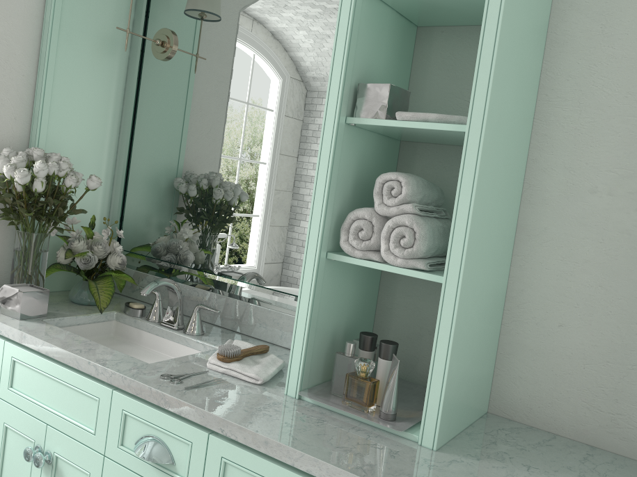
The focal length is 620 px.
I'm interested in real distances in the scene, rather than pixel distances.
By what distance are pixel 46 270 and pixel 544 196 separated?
2.00 meters

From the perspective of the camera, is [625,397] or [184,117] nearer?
[625,397]

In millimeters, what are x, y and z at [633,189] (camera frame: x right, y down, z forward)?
(915, -143, 1786)

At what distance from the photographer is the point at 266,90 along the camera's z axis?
2505 millimetres

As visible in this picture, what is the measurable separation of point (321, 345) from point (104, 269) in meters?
1.23

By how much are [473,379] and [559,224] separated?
0.54 m

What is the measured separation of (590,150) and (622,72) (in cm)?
24

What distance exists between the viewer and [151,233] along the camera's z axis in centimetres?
287

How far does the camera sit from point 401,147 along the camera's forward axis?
7.16ft

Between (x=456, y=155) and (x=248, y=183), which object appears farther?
(x=248, y=183)

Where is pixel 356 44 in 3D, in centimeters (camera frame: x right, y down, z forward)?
(11, -58, 183)

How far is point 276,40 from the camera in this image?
2478 millimetres

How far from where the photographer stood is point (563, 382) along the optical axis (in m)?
1.89

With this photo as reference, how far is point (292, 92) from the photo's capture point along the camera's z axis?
2.44 meters

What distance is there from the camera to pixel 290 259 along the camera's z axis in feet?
8.00

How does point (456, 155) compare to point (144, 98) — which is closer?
point (456, 155)

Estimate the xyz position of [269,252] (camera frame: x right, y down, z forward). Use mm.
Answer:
(-197, 54, 2494)

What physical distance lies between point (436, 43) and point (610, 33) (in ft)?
1.80

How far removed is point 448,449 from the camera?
5.49ft

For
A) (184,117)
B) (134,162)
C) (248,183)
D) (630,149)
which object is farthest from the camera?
(134,162)

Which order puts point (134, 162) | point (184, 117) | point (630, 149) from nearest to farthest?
point (630, 149), point (184, 117), point (134, 162)

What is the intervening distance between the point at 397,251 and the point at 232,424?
65 cm

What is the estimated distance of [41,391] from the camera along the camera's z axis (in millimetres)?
2126
